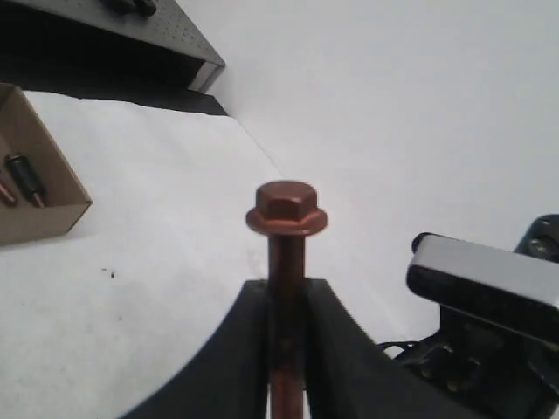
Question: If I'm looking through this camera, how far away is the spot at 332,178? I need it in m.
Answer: Somewhere near 0.792 m.

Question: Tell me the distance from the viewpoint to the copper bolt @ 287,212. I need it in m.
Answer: Looks like 0.100 m.

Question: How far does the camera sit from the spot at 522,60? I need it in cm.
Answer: Close to 61.5 cm.

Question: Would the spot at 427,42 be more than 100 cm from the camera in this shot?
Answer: no

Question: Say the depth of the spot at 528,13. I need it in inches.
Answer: 23.8 in, roughly.

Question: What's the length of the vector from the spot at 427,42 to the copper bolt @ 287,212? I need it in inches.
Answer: Looks like 26.3 in.

